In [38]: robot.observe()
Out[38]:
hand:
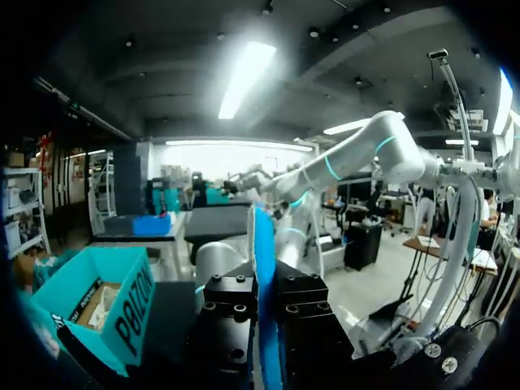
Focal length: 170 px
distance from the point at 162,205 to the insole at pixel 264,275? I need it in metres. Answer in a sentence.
A string stretched from the point at 162,205 to the insole at pixel 264,275 would measure 1.84 m.

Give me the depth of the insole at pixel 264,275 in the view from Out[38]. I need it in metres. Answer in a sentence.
The distance from the camera to the insole at pixel 264,275 in the view from Out[38] is 0.10 m.

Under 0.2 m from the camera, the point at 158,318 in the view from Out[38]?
No

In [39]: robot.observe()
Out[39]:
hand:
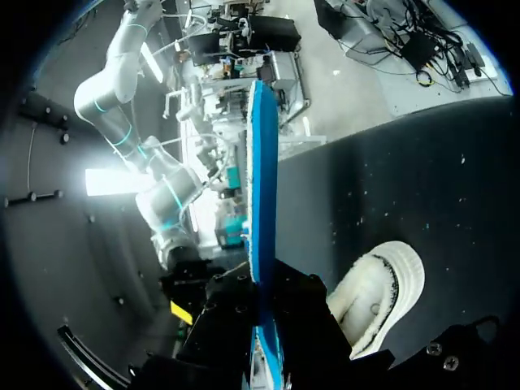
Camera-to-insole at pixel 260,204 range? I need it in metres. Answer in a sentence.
From the lens, the insole at pixel 260,204 is about 0.07 m away.

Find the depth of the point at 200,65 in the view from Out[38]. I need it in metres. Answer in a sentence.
The depth of the point at 200,65 in the view from Out[38] is 1.93 m.

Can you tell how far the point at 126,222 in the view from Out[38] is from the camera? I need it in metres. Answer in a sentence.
The point at 126,222 in the view from Out[38] sits 1.15 m from the camera.

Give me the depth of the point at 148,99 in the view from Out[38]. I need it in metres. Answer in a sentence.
The distance from the camera to the point at 148,99 in the view from Out[38] is 2.69 m.

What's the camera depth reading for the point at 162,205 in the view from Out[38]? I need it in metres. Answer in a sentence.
The distance between the lens and the point at 162,205 in the view from Out[38] is 1.59 m.

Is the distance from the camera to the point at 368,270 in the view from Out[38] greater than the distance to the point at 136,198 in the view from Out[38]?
Yes

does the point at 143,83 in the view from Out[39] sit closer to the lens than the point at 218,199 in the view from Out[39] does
Yes

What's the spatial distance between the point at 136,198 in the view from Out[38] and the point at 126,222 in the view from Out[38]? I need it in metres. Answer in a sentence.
In the real scene, the point at 136,198 in the view from Out[38] and the point at 126,222 in the view from Out[38] are separated by 0.29 m, point to point.

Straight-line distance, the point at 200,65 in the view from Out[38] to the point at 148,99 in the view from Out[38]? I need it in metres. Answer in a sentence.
The distance of the point at 200,65 in the view from Out[38] from the point at 148,99 in the view from Out[38] is about 1.79 m.

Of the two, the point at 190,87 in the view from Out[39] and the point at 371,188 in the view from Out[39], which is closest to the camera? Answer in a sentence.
Between the point at 190,87 in the view from Out[39] and the point at 371,188 in the view from Out[39], the one more in the foreground is the point at 371,188 in the view from Out[39].

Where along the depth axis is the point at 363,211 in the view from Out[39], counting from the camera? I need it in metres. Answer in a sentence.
From where the picture was taken, the point at 363,211 in the view from Out[39] is about 0.19 m away.

